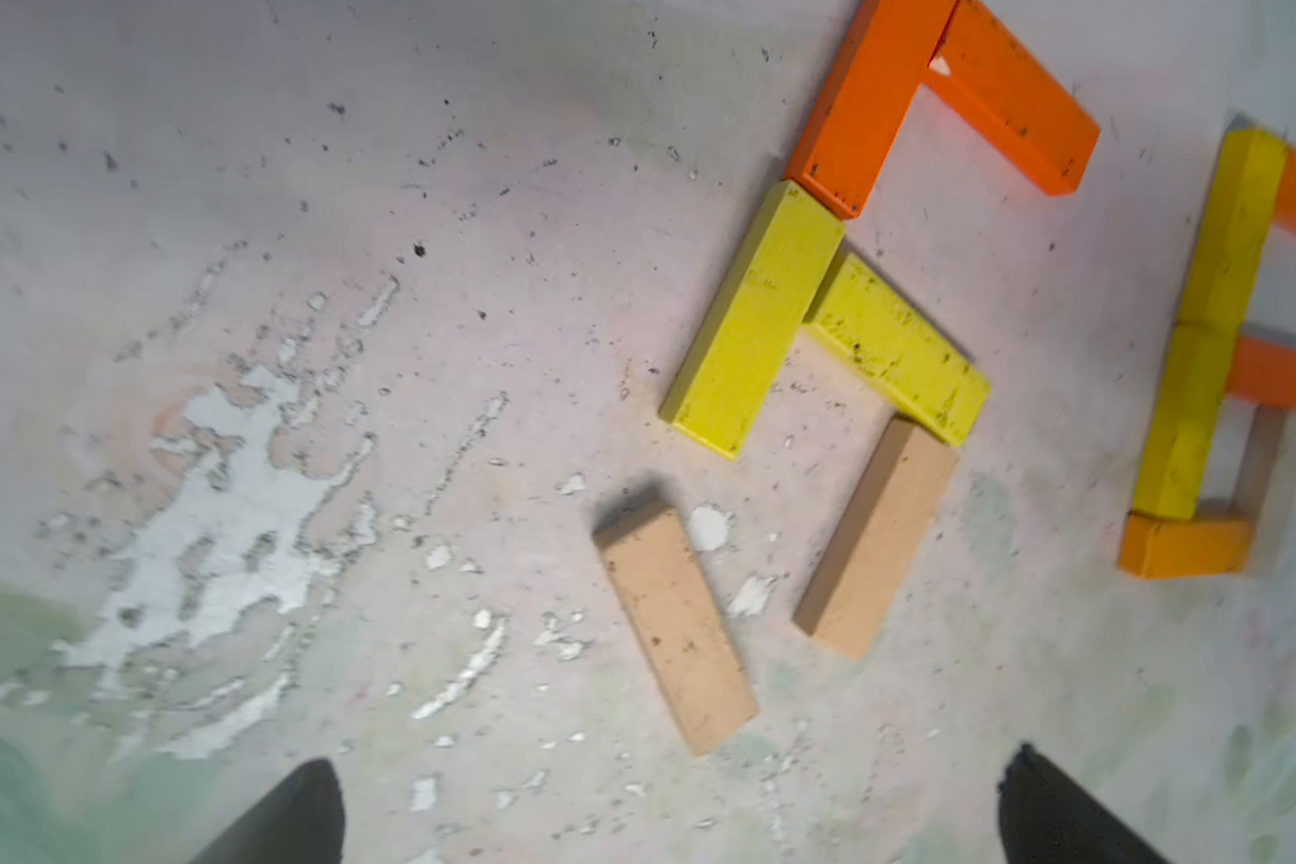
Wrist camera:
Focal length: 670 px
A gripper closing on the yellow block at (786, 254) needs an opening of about 0.031 m.
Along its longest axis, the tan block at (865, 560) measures 0.089 m.
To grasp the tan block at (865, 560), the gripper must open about 0.035 m.
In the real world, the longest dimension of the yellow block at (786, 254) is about 0.089 m.
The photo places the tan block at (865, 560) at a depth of 0.266 m.
